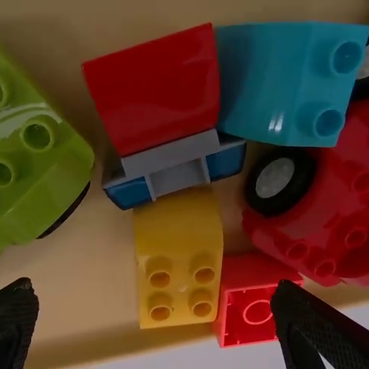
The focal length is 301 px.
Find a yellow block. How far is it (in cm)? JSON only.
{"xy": [178, 257], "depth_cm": 10.8}
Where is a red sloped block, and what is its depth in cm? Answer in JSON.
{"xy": [156, 88], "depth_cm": 7.8}
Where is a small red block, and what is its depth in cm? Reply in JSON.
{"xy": [249, 303], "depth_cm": 11.9}
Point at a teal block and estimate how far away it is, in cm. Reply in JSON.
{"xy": [291, 81], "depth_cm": 7.9}
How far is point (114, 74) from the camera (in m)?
0.075
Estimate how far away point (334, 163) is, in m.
0.094
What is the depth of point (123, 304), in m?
0.138
